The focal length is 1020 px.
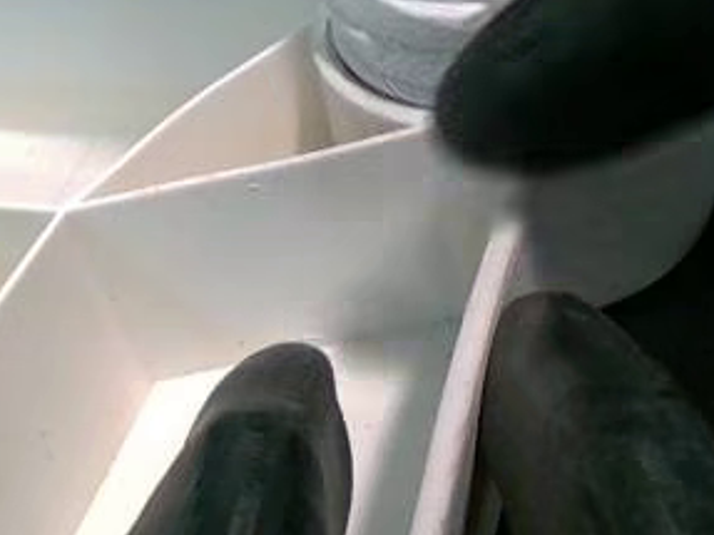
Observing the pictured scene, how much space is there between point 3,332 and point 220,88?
50 mm

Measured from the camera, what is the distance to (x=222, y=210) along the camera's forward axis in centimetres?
13.0

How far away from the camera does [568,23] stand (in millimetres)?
88

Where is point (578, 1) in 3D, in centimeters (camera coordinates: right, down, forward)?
(1.9, -2.3, 8.8)

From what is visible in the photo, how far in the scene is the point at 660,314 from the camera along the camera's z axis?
134mm

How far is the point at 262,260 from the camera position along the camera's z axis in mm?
133

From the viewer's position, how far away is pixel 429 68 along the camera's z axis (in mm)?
120

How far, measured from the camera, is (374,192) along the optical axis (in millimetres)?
126

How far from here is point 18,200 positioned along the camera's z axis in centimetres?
19.0

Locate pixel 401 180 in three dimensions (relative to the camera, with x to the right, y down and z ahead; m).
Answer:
(0.006, -0.011, 0.124)

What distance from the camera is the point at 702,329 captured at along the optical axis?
0.130 meters

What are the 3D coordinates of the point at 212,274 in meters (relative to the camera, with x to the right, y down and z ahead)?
(-0.020, 0.001, 0.136)

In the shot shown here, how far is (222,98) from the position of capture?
0.489ft
